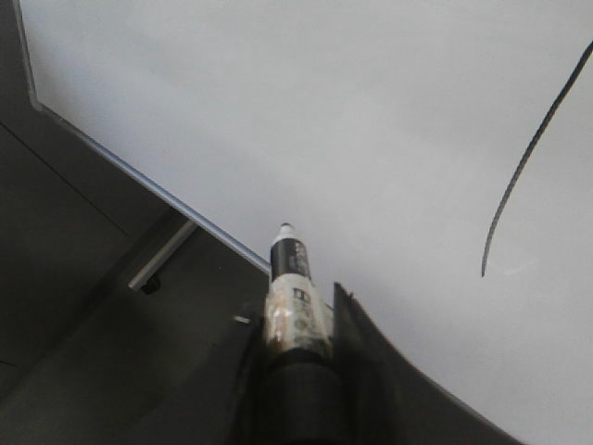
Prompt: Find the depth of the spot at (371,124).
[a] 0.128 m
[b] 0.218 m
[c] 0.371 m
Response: c

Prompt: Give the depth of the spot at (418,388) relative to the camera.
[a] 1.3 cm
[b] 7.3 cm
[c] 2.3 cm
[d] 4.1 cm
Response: b

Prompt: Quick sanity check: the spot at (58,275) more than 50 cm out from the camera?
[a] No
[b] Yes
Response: b

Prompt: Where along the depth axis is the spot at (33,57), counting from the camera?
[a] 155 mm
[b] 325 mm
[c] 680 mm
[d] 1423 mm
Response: c

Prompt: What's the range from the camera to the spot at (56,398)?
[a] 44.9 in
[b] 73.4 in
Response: a

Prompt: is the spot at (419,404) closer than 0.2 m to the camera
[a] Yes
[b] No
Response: a

